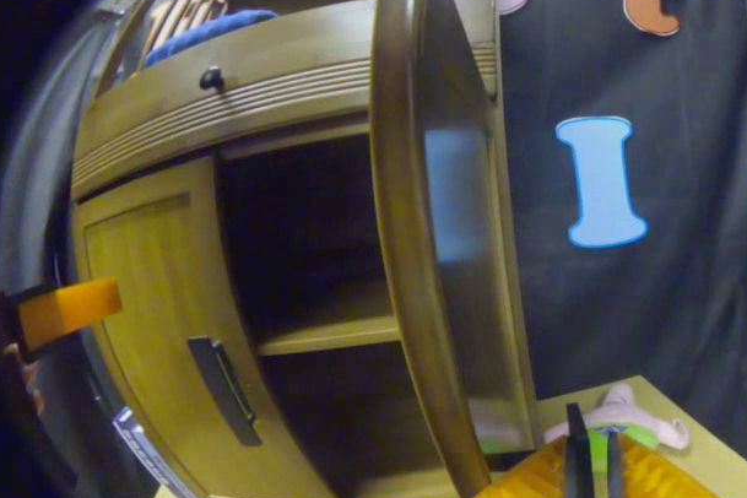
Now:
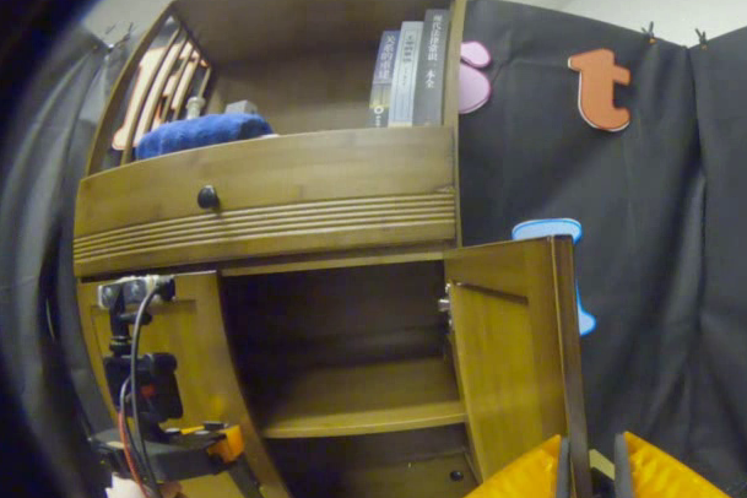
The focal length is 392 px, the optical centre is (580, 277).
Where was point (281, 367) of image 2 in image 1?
[297, 281]
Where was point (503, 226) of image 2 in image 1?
[547, 121]
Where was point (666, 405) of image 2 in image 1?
[718, 328]
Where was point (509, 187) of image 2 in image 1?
[552, 83]
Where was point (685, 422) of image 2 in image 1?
[735, 349]
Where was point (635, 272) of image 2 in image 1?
[689, 182]
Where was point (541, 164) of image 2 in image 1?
[586, 64]
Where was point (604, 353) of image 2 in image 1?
[655, 264]
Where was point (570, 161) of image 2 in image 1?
[618, 61]
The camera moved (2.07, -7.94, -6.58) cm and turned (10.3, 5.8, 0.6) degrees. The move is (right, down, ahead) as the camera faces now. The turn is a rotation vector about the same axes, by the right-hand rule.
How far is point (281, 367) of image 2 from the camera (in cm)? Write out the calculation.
In image 1: (297, 281)
Lens distortion: too large to triangulate
Depth by eye ≈ 56.9 cm
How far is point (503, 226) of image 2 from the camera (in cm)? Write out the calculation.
In image 1: (547, 121)
Lens distortion: too large to triangulate
Depth by eye ≈ 80.7 cm
